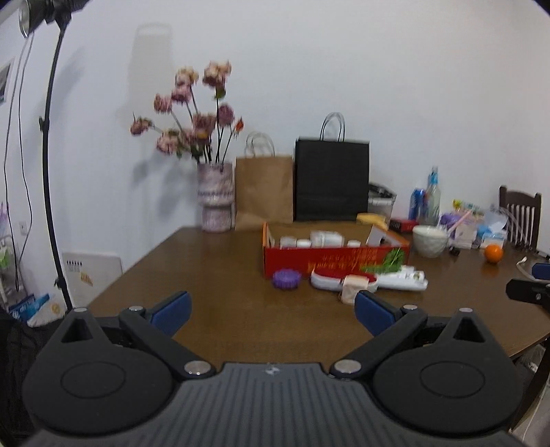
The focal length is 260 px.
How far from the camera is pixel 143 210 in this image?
99.0cm

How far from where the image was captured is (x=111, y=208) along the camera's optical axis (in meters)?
0.99

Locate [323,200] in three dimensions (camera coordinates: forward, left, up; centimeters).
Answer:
(86.6, -17.1, 9.8)

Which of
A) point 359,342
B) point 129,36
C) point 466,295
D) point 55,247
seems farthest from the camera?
point 129,36

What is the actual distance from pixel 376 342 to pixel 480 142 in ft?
4.46

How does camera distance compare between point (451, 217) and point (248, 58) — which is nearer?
point (451, 217)

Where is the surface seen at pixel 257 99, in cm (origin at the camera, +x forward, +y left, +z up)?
(88.5, 5.9, 49.1)

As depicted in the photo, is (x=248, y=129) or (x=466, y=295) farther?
(x=248, y=129)

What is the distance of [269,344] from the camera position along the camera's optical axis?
0.33m

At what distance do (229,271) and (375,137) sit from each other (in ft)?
2.51

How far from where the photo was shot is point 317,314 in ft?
1.31

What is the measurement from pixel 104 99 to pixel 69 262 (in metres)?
0.85

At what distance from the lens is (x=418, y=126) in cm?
89.9

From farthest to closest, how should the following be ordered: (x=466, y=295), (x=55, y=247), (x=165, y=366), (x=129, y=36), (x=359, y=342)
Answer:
(x=129, y=36) > (x=55, y=247) > (x=466, y=295) > (x=359, y=342) > (x=165, y=366)

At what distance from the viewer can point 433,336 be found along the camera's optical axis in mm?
79

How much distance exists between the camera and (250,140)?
3.032 ft

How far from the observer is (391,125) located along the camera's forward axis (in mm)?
902

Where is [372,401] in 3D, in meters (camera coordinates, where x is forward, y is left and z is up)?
(0.046, -0.023, -0.040)

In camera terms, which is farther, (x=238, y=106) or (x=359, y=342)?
(x=238, y=106)

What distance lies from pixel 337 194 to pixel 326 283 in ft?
1.52

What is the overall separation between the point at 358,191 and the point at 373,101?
1.286 feet

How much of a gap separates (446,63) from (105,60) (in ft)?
5.26

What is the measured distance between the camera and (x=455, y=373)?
0.05 m
